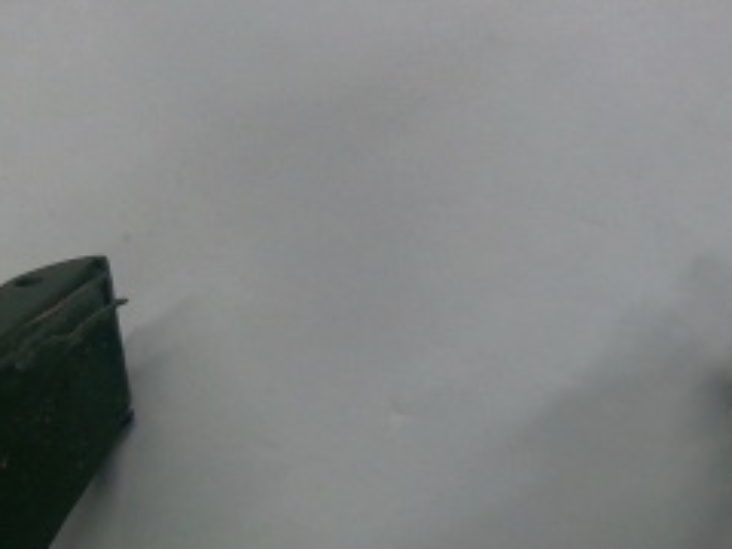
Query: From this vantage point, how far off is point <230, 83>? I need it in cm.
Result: about 12.4 cm
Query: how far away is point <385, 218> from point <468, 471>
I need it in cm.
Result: about 4.3 cm
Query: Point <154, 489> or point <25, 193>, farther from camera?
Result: point <25, 193>
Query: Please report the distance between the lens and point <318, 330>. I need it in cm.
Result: about 10.2 cm
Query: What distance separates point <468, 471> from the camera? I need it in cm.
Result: about 9.2 cm
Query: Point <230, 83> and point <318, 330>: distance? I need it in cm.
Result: about 5.2 cm
